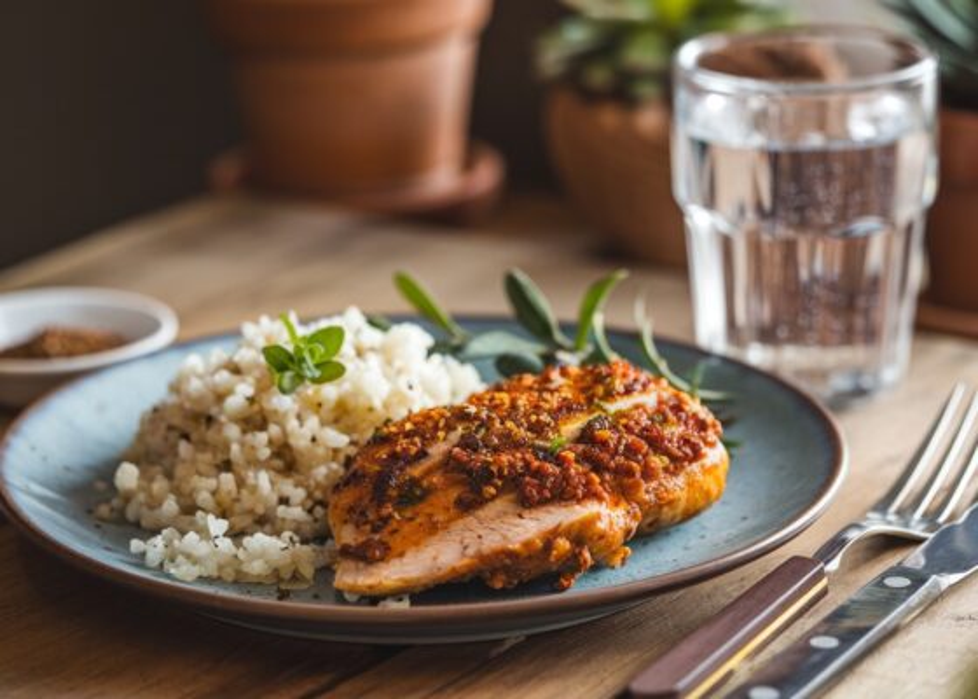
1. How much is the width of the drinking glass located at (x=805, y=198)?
10 centimetres wide.
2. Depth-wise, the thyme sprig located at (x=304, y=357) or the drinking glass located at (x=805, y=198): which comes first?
It's the thyme sprig.
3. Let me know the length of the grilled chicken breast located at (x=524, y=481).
It's about 12 centimetres long.
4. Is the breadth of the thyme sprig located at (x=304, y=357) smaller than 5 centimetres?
Yes
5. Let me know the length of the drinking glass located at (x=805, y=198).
Best guess, 14 centimetres.
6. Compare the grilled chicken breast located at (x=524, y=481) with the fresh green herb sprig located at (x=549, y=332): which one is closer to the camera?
That would be the grilled chicken breast.
